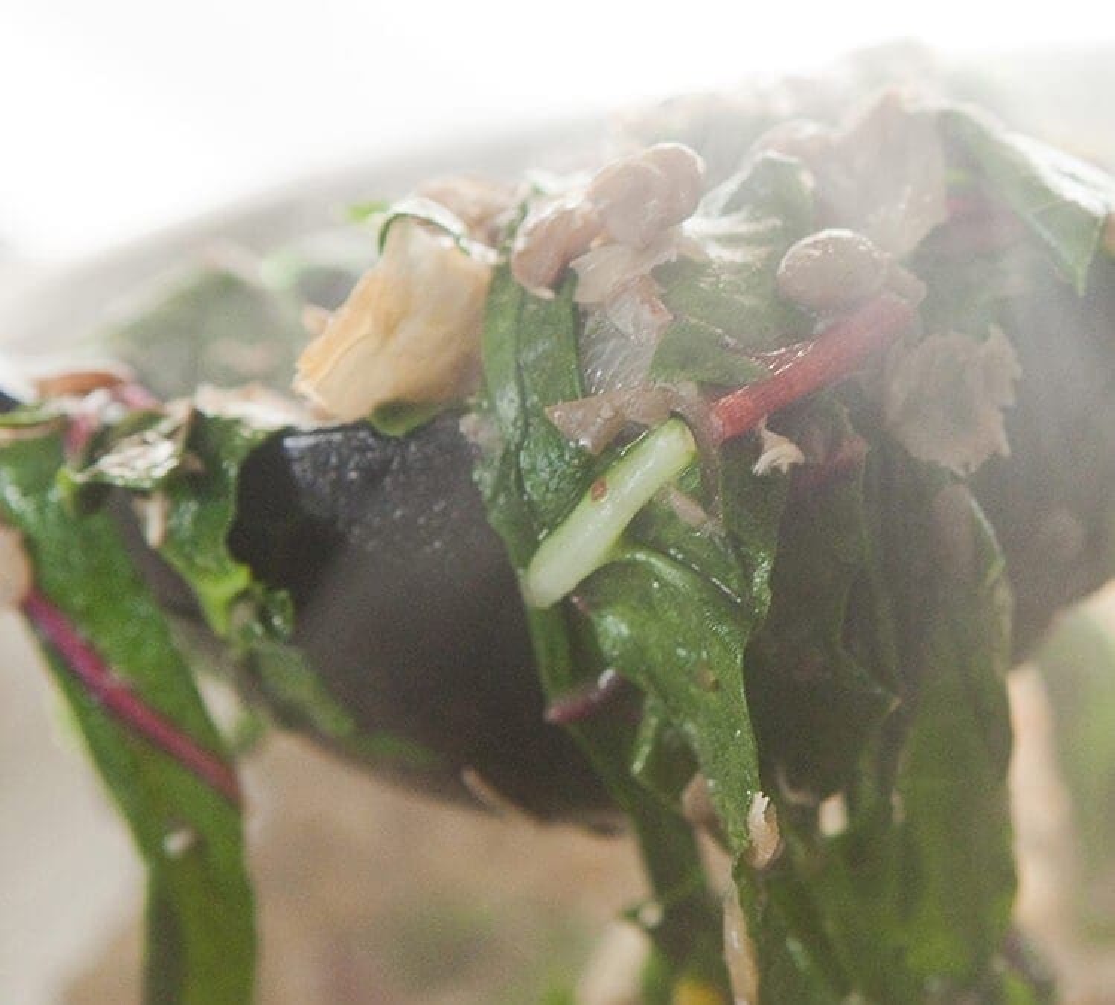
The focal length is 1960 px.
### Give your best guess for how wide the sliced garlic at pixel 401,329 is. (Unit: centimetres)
1.4 centimeters.

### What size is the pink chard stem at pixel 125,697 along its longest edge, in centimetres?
3.3 centimeters.

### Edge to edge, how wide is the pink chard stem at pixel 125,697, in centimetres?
0.3 centimeters.

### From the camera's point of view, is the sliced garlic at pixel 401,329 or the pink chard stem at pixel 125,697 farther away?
The pink chard stem.

